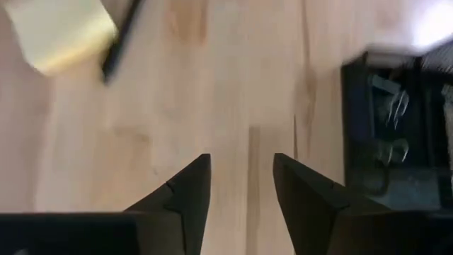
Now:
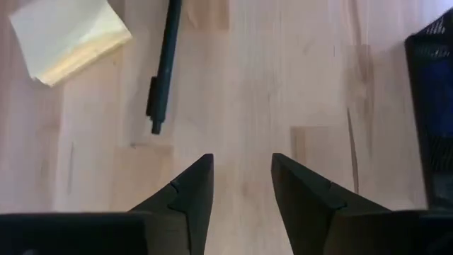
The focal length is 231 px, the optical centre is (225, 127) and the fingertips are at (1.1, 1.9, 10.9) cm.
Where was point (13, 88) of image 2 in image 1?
[11, 73]
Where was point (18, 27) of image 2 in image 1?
[19, 22]
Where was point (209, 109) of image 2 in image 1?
[183, 104]
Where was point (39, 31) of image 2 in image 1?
[40, 28]
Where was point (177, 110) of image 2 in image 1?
[156, 102]
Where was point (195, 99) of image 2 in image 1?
[172, 94]
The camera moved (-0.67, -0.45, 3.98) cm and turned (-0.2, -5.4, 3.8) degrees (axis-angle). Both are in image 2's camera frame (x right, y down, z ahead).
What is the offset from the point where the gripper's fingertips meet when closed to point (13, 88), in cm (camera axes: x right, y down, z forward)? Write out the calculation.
Same point in image 1: (11, 73)
Lens distortion: small
Without the rotation = (11, 73) rotated by (0.2, 5.4, -3.8) degrees = (45, 89)
Shift in x = 45 - 13 = 32 px
Pixels from centre = 45 - 225 = -180 px
Depth = (focal length · move right - pixels from centre · move ahead) / shift = (231 · (-0.67) - (-180) · 3.98) / 32 = (-154.77 - (-716.4)) / 32 = 561.63 / 32 = 17.6 cm
Right of the camera ≈ -16.4 cm
Down from the camera ≈ -3.0 cm
From the fingertips = (right, down, depth) - fingertips = (-16.4, -3.0, 17.6) - (1.1, 1.9, 10.9) = (-17.5, -4.9, 6.7) cm
Is that point where the fingertips would close? no
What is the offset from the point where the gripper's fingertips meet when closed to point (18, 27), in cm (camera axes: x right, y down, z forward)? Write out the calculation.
Same point in image 1: (19, 22)
Lens distortion: small
Without the rotation = (19, 22) rotated by (0.2, 5.4, -3.8) degrees = (49, 41)
Shift in x = 49 - 18 = 31 px
Pixels from centre = 49 - 225 = -176 px
Depth = (focal length · move right - pixels from centre · move ahead) / shift = (231 · (-0.67) - (-176) · 3.98) / 31 = (-154.77 - (-700.48)) / 31 = 545.71 / 31 = 17.6 cm
Right of the camera ≈ -15.9 cm
Down from the camera ≈ -7.7 cm
From the fingertips = (right, down, depth) - fingertips = (-15.9, -7.7, 17.6) - (1.1, 1.9, 10.9) = (-17.0, -9.6, 6.7) cm
Is that point where the fingertips would close? no
